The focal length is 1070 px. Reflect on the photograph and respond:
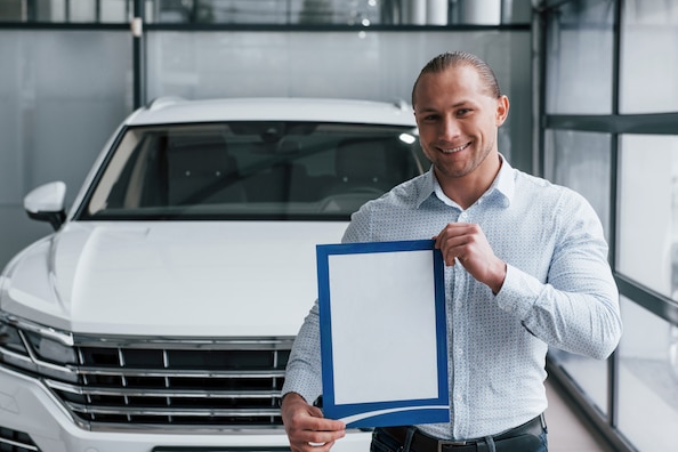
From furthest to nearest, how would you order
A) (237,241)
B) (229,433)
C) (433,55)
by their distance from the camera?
1. (433,55)
2. (237,241)
3. (229,433)

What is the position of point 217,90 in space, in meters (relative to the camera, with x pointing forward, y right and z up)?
(7.14, -0.81, 0.90)

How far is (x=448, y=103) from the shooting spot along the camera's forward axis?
68.1 inches

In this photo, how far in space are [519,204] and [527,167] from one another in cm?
525

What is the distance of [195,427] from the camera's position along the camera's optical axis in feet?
10.4

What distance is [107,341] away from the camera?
10.3 feet

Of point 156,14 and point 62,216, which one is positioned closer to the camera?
point 62,216

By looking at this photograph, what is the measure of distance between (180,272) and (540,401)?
175 centimetres

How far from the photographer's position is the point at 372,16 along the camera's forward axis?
7.08 m

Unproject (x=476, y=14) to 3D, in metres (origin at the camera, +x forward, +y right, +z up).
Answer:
(7.08, 0.91, 1.40)

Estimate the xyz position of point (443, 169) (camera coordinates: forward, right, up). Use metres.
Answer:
(1.78, 0.17, 0.09)

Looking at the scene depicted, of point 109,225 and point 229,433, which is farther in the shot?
point 109,225

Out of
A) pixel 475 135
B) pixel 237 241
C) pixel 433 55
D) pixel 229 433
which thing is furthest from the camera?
pixel 433 55

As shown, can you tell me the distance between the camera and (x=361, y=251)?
5.79 feet

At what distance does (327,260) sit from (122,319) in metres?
1.53

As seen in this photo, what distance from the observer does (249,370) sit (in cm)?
315

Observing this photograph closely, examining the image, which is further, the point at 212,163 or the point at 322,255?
the point at 212,163

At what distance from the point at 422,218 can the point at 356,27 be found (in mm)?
5324

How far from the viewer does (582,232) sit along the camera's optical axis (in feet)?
5.89

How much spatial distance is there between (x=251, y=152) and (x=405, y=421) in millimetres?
2682

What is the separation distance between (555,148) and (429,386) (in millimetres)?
4829

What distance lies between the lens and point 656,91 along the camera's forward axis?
4148 mm

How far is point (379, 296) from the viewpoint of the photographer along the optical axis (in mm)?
1783
